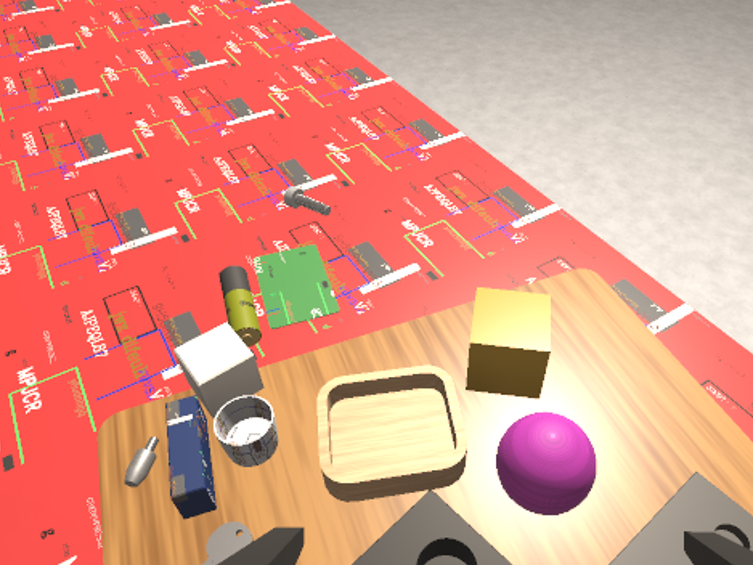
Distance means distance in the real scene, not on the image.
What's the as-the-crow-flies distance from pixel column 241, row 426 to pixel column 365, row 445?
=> Roughly 8 centimeters
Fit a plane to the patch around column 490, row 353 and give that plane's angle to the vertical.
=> Roughly 1°
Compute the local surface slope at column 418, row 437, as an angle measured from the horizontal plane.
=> Roughly 0°
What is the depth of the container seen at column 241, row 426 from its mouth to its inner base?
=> Roughly 2 centimeters
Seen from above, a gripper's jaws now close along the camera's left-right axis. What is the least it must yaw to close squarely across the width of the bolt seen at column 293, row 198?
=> Roughly 52°
